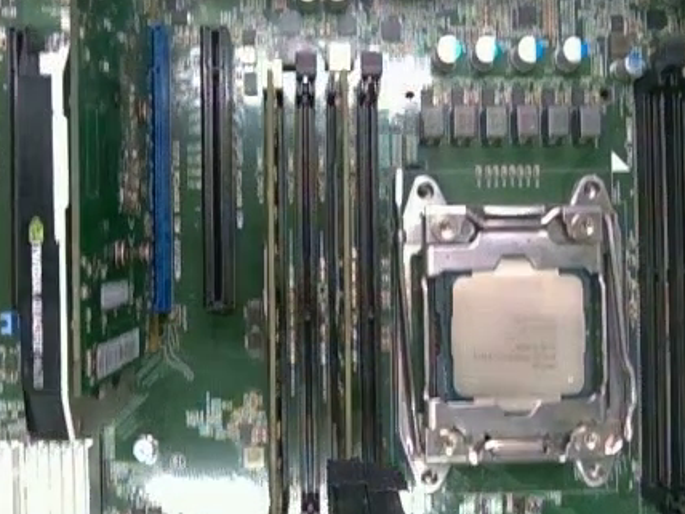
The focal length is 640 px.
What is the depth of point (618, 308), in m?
0.206
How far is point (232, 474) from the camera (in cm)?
20.7
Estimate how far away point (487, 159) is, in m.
0.211
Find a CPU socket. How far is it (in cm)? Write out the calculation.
Location: (514, 372)
Edges: (515, 207), (515, 461)
Apparent size = 461 − 207 = 254 px
Real size ≈ 8.3 cm
Depth = focal length × real size / apparent size = 640 × 8.3 / 254 = 20.9 cm
